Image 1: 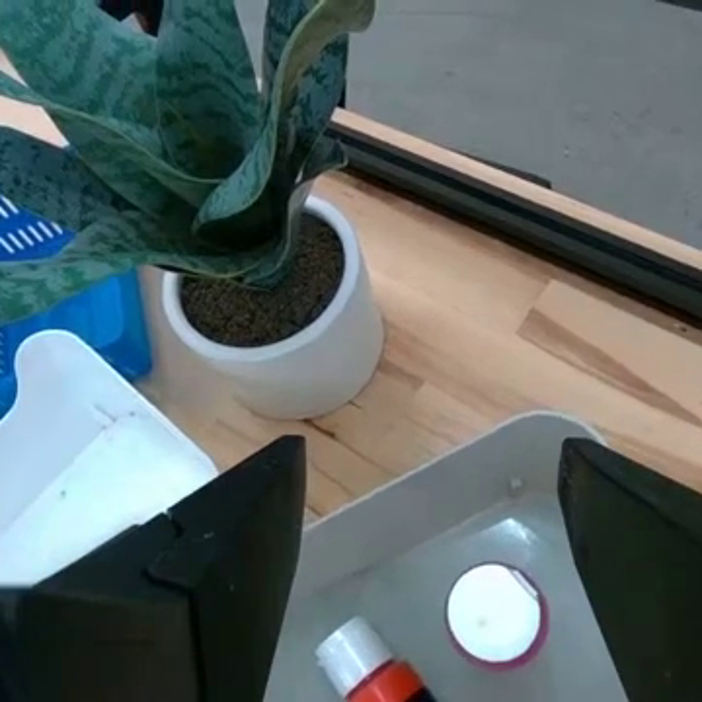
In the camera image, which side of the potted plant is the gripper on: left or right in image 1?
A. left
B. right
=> B. right
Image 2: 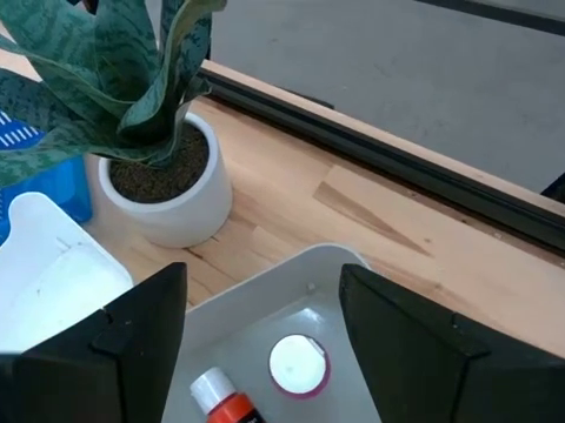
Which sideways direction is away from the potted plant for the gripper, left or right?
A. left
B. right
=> B. right
